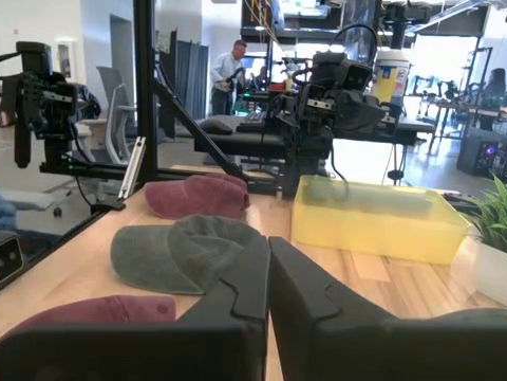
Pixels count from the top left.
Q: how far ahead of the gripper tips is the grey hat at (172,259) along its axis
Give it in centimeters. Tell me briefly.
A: Estimated 26.6 cm.
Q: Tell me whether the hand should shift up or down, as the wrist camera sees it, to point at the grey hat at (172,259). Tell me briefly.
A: Down, in the image.
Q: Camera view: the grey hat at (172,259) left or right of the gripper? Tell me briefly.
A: For the grey hat at (172,259), it's left.
